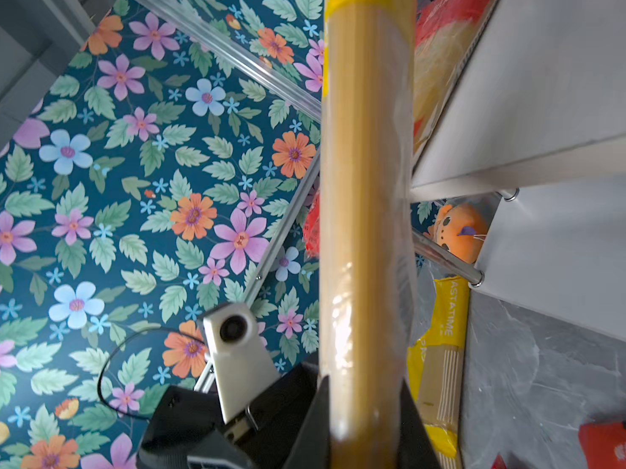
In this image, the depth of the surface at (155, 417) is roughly 28.5 cm.
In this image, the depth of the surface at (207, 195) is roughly 74.2 cm.
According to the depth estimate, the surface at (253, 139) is 76.6 cm from the camera.
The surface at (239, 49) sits 73.1 cm from the camera.
